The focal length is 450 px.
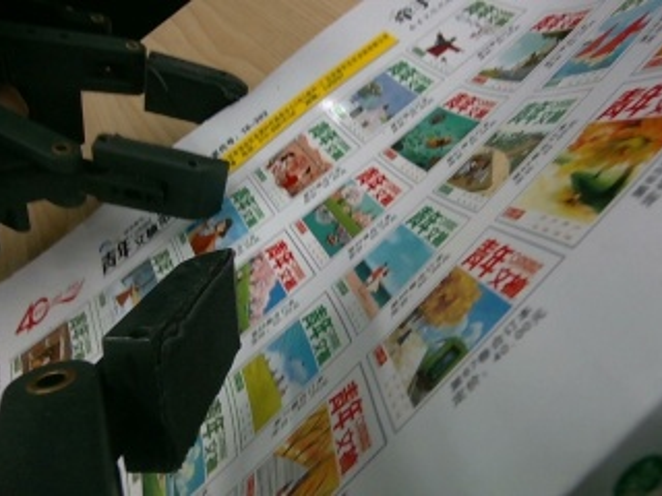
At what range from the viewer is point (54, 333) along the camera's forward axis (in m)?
0.17

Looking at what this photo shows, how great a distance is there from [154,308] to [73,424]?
21 mm

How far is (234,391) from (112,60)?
13.9cm

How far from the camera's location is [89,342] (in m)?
0.16

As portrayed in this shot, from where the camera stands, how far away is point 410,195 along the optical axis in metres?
0.13

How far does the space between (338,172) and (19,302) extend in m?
0.14

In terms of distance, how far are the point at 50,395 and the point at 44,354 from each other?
123mm

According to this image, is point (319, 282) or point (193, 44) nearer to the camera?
point (319, 282)

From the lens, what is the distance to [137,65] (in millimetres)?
183

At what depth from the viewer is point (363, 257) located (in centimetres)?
12.4

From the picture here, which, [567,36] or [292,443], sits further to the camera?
[567,36]

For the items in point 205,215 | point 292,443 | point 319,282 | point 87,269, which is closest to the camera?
point 292,443

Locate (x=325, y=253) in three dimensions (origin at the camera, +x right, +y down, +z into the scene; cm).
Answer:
(-0.1, 0.1, 13.2)

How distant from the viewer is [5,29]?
0.542ft

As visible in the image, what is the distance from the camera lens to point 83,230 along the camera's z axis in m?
0.19

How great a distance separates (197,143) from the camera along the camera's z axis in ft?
0.59

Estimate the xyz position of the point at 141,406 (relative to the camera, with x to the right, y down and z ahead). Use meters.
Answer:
(-0.028, 0.024, 0.068)

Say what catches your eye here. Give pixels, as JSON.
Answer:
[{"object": "magazine", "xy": [497, 207]}]
